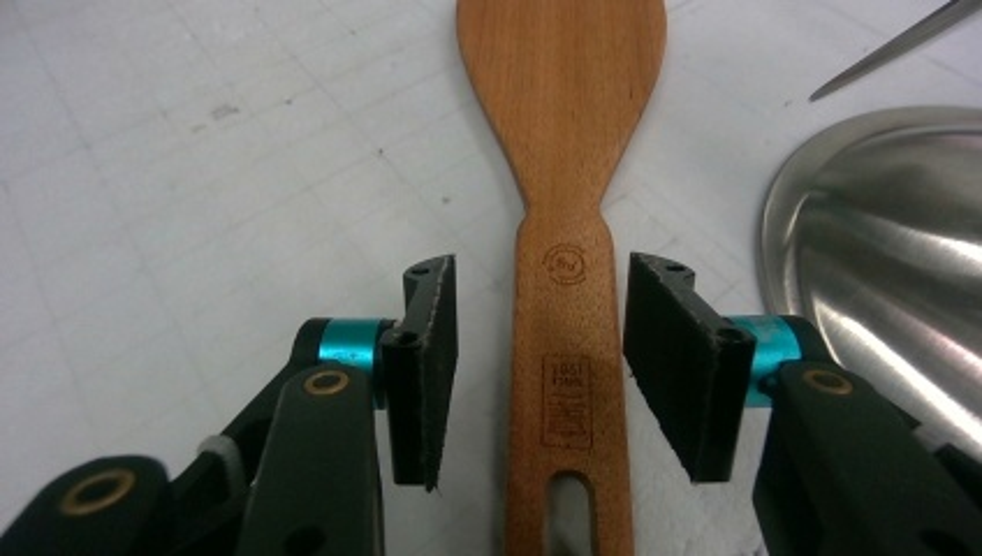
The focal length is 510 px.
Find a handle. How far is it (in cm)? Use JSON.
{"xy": [561, 383], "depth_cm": 10.8}
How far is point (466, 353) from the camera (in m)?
0.122
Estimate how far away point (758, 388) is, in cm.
7.2
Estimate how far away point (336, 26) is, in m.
0.189
